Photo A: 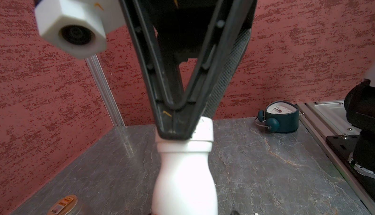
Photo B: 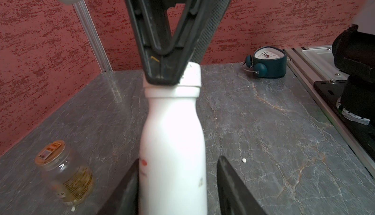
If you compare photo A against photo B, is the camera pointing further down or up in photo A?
up

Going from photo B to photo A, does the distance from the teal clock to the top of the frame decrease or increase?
increase

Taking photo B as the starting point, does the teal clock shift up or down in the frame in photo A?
down

